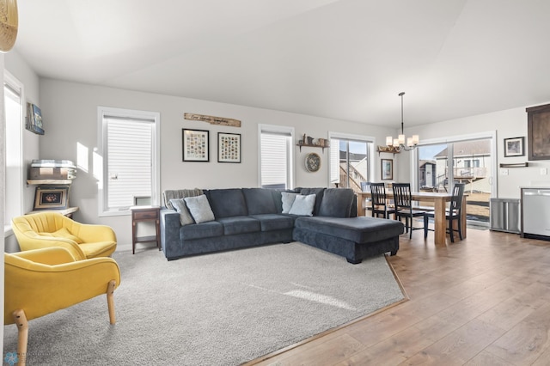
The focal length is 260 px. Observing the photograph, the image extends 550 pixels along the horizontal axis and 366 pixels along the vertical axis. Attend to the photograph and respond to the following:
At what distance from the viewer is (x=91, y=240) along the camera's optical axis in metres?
2.98

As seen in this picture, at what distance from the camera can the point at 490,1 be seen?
3236mm

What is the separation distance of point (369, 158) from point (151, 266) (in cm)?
592

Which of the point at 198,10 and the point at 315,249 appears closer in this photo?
the point at 198,10

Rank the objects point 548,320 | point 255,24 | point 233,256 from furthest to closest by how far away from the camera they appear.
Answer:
point 233,256
point 255,24
point 548,320

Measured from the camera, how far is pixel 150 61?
11.7ft

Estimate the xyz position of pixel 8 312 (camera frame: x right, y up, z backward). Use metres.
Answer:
(-1.54, -0.75, -1.50)

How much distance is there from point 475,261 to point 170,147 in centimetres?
489

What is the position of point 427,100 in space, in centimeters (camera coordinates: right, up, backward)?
(336, 181, -570)

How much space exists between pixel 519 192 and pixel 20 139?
8.26m

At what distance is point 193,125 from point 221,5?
7.79 feet

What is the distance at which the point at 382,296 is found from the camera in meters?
2.44

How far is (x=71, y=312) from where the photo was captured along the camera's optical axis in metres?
2.21

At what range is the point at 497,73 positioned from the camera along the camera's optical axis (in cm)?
450

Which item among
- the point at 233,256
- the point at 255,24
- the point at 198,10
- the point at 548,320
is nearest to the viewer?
the point at 548,320

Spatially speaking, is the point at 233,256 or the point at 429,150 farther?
the point at 429,150

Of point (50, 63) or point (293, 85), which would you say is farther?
point (293, 85)

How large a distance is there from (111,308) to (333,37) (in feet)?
13.3

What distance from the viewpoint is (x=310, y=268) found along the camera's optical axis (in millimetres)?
3213

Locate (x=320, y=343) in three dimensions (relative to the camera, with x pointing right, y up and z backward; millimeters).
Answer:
(307, -1089, -1760)

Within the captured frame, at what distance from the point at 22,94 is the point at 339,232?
424cm

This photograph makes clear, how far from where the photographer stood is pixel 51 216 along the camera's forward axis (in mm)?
2924

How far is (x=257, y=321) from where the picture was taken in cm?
203
